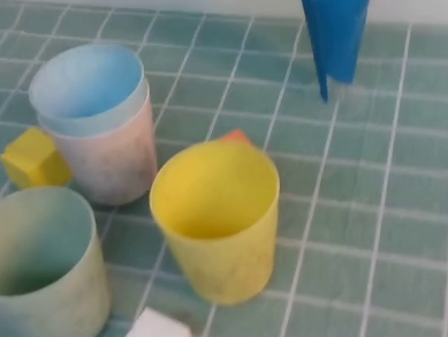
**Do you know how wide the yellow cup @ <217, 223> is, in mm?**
74 mm

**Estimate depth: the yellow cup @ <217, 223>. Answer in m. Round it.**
0.49 m

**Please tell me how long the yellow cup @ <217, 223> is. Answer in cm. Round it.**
11 cm

